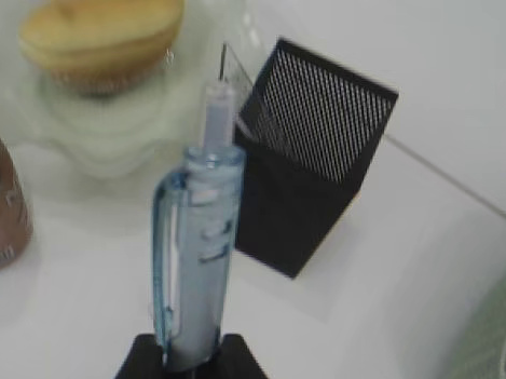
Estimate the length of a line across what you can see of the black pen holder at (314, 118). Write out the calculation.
True span ≈ 12.8 cm
Edges: (250, 255), (340, 66)
Apparent span = √((340 - 250)² + (255 - 66)²) = 209 px
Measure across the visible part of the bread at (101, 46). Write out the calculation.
True span ≈ 10.5 cm
Edges: (21, 46), (171, 46)
Apparent span = 171 - 21 = 150 px
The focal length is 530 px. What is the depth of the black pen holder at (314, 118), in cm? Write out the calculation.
Depth = focal length × true span / apparent span = 530 × 12.8 / 209 = 32.5 cm
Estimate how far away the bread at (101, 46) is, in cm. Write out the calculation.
Depth = focal length × true span / apparent span = 530 × 10.5 / 150 = 37.1 cm
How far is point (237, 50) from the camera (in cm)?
40.0
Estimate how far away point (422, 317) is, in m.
0.350
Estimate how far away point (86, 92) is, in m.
0.394
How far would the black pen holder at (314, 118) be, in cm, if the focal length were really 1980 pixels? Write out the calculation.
Depth = focal length × true span / apparent span = 1980 × 12.8 / 209 = 121.3 cm
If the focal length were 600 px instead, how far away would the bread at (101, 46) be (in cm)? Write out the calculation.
Depth = focal length × true span / apparent span = 600 × 10.5 / 150 = 42.0 cm
